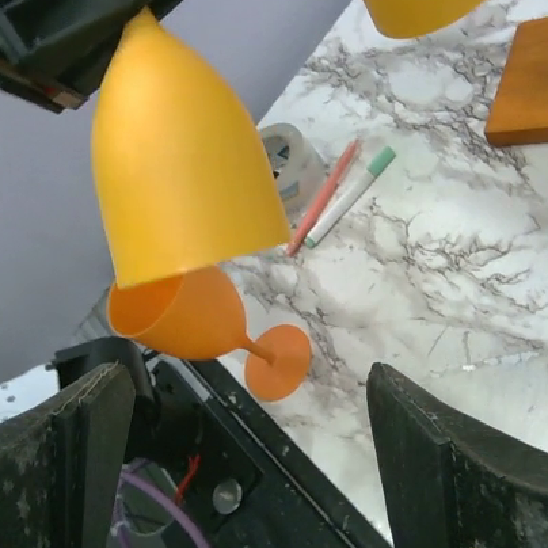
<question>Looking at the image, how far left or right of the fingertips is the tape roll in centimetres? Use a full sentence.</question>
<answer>Laterally, the tape roll lies away from the gripper tips by 3.9 cm right.</answer>
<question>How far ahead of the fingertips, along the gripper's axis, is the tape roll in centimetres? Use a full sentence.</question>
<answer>Along the tool axis, the tape roll sits beyond the tool tip by 38.1 cm.</answer>
